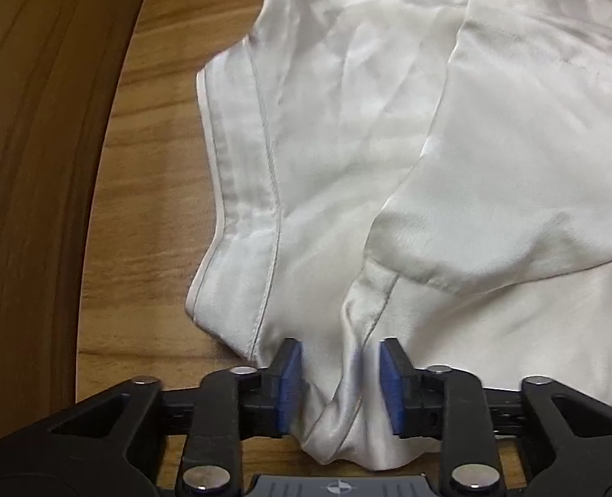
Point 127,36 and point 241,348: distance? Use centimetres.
Roughly 23.0 centimetres in a straight line.
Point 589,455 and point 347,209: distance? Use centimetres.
Roughly 14.2 centimetres in a straight line.
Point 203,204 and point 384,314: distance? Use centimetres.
Roughly 10.1 centimetres in a straight line.
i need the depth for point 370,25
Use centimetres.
Approximately 23.6 centimetres.
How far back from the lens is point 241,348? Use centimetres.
16.6 centimetres or so.
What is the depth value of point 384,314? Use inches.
About 6.4 inches.
